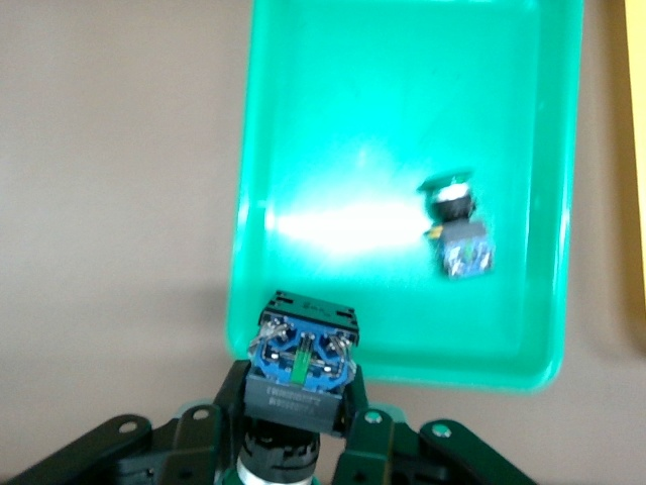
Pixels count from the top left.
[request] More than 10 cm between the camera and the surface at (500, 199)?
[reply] Yes
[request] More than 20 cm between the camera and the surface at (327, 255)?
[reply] Yes
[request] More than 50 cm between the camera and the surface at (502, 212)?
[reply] No
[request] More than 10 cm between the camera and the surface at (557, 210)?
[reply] Yes
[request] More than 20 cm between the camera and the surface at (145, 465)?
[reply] No
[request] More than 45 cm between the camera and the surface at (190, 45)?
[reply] No
